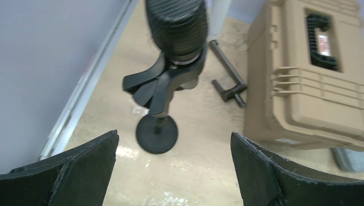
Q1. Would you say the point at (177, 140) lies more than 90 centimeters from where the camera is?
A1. No.

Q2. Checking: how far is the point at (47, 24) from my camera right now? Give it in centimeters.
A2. 36.7 centimeters.

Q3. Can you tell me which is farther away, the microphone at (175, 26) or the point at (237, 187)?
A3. The point at (237, 187).

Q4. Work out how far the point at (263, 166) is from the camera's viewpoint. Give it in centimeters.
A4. 8.7 centimeters.

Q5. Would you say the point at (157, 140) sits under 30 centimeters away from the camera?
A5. No.

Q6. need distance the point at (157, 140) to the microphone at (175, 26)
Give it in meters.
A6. 0.385 meters.

